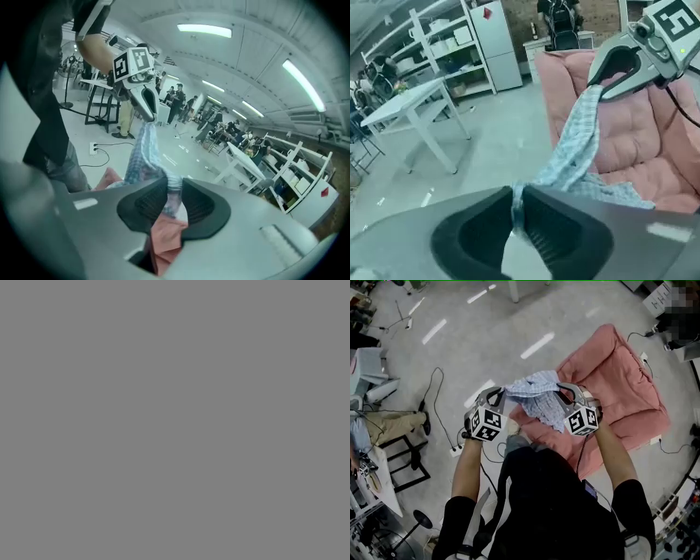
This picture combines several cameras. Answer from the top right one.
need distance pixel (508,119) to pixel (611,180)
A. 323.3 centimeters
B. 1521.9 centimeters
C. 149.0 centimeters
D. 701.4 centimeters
C
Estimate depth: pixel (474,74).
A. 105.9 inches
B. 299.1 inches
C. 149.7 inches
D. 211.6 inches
A
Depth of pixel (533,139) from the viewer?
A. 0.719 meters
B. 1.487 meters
B
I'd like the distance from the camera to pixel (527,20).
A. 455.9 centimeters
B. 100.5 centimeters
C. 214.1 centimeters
C
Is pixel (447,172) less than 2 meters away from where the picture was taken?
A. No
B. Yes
B
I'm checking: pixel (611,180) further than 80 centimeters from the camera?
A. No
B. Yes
A
